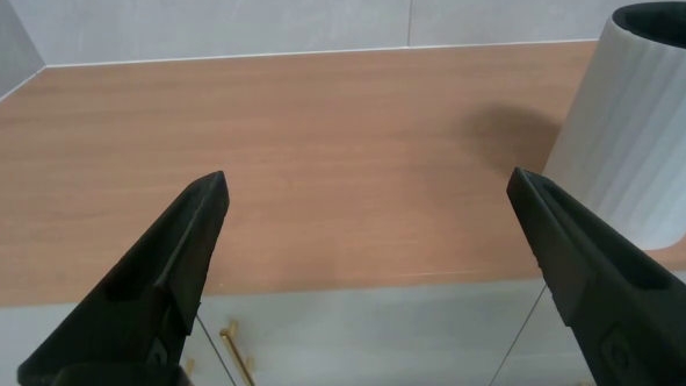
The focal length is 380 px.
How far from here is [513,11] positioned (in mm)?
772

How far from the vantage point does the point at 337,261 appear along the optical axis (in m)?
0.377

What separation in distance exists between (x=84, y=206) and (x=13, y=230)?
0.237 ft

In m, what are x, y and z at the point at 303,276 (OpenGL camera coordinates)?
(-0.038, -0.079, -0.363)

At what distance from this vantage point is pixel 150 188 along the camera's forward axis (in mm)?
468

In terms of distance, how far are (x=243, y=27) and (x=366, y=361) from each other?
0.649 meters

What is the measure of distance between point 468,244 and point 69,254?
415mm

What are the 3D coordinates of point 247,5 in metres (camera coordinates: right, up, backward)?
(-0.182, 0.360, -0.730)

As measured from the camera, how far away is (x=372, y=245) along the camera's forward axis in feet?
1.282

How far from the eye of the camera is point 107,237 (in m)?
0.407

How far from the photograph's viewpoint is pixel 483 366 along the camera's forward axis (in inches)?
22.14

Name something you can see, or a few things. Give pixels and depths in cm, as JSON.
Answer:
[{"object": "holder", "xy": [644, 114], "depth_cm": 31.8}]

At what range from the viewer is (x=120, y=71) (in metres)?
0.749

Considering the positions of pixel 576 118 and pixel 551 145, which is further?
pixel 551 145

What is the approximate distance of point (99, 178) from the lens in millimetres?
488

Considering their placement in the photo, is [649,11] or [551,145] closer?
[649,11]

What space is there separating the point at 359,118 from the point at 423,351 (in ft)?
1.142
